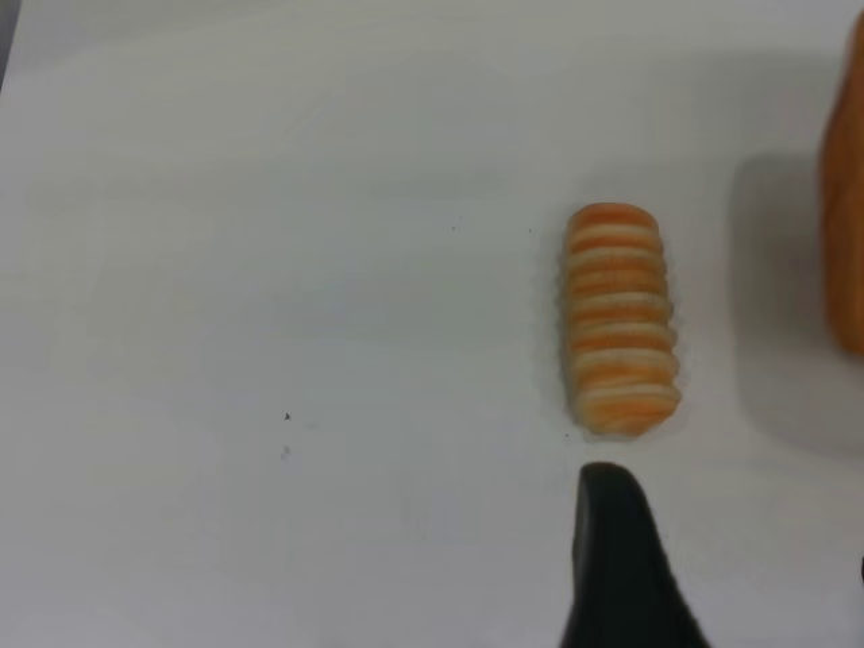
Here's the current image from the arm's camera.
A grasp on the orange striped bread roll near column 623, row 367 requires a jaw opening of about 6.0 cm.
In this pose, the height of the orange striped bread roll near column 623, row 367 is 4.0 cm.
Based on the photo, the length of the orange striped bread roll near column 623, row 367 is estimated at 14.2 cm.
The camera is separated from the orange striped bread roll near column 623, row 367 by 46.3 cm.
